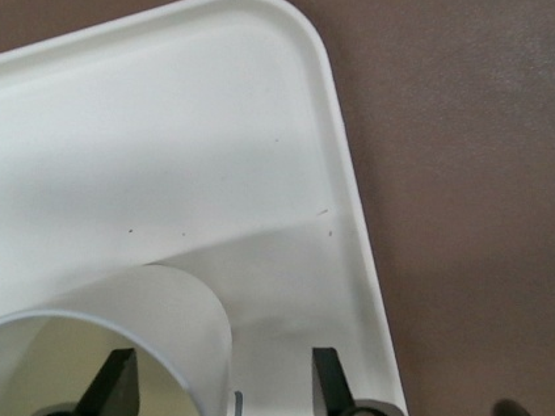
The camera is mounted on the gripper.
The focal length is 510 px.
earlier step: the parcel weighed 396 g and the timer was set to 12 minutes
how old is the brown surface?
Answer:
i can't tell its age from a photo.
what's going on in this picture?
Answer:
a white cup-like container is at the lower left over a white tray with a raised rim, with a gripper's dark fingers at the bottom edge.
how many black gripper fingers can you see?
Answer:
two of them
How far does the surface at (61, 51) sit from the tray at pixel (97, 131)? Report lengths in mm.
Answer:
33
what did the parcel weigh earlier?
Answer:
396 g
Quick one: depth of the tray at pixel (97, 131)? Report lengths in mm.
Answer:
194
